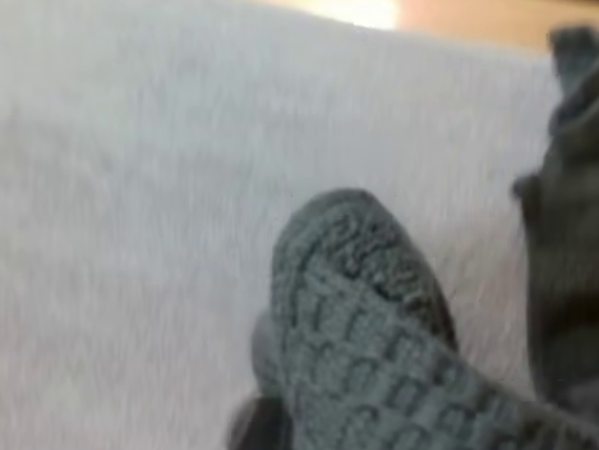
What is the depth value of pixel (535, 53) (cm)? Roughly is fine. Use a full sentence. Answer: The distance between the lens and pixel (535, 53) is 52 cm.
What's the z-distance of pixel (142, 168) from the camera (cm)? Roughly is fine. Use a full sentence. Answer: The distance between the lens and pixel (142, 168) is 54 cm.
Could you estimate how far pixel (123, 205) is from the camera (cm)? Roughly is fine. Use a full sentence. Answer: Looking through the camera, pixel (123, 205) is about 53 cm away.
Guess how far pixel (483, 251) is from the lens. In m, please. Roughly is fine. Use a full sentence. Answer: Pixel (483, 251) has a depth from the camera of 0.47 m.
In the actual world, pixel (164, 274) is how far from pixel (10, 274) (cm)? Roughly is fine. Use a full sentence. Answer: A string stretched from pixel (164, 274) to pixel (10, 274) would measure 11 cm.
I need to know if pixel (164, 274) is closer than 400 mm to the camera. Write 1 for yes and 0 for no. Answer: 0
